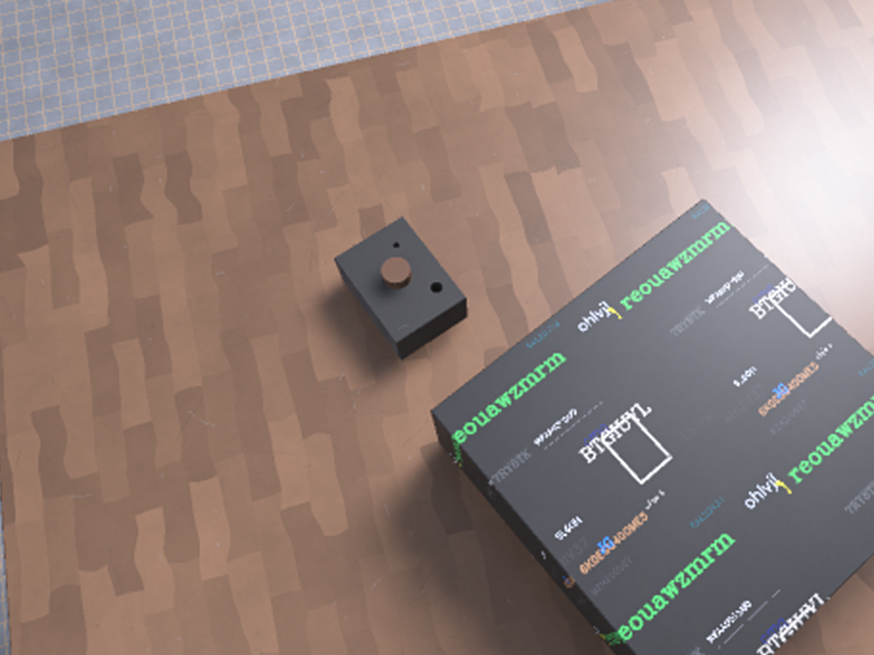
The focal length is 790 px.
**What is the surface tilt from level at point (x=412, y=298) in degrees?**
1

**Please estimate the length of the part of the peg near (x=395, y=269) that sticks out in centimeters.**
1.0

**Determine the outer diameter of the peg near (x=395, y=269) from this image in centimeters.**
2.1

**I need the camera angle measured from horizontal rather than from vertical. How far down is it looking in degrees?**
66

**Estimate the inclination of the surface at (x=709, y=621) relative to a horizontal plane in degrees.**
0

